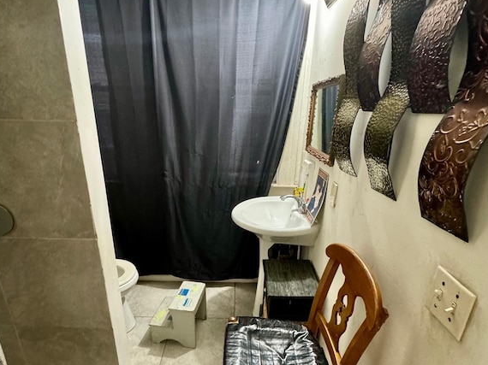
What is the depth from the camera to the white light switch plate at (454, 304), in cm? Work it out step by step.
Edge pixels: (439, 266), (459, 341)
True span across the view ≈ 17.2 cm
Span in pixels = √((459 − 439)² + (341 − 266)²) = 78 px
Focal length ≈ 280 px
Distance from the camera = focal length × true span ÷ span in pixels = 280 × 17.2 ÷ 78 = 61.7 cm
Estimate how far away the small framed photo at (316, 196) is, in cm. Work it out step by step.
Edge pixels: (326, 173), (308, 220)
True span across the view ≈ 29.3 cm
Span in pixels = √((326 − 308)² + (220 − 173)²) = 50 px
Distance from the camera = focal length × true span ÷ span in pixels = 280 × 29.3 ÷ 50 = 164.1 cm
